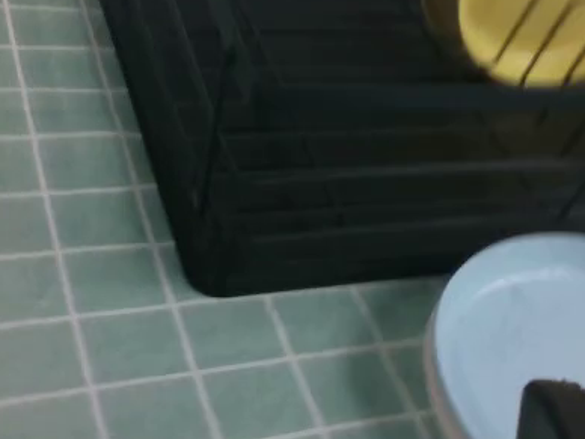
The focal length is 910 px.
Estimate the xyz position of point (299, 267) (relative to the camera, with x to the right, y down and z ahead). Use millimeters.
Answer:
(4, 25, 467)

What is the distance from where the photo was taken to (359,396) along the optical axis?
43.2cm

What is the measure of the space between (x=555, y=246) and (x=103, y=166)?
24.9 cm

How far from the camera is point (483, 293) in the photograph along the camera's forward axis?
0.470 metres

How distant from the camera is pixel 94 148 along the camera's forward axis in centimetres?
51.6

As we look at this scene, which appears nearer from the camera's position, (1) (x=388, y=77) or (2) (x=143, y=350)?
(2) (x=143, y=350)

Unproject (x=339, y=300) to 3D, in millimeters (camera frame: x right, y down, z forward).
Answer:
(25, 42, 471)

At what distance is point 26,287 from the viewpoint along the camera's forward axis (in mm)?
441

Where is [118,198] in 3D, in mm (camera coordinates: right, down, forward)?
(-95, -12, 493)

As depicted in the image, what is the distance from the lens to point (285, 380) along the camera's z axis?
43.1 centimetres

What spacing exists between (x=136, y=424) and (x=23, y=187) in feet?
0.512

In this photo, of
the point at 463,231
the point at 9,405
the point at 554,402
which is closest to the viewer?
the point at 554,402

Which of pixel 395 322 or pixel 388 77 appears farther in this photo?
pixel 388 77

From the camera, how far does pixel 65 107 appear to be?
53.5cm

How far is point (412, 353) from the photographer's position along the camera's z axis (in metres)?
0.456

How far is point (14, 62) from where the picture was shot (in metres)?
0.553

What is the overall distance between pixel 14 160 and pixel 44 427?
16.8cm

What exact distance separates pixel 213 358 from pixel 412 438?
99 mm

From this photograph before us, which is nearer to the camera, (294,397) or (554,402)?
(554,402)

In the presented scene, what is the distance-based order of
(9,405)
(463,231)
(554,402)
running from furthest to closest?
1. (463,231)
2. (9,405)
3. (554,402)

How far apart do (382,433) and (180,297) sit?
119mm

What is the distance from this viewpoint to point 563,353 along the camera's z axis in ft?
1.522
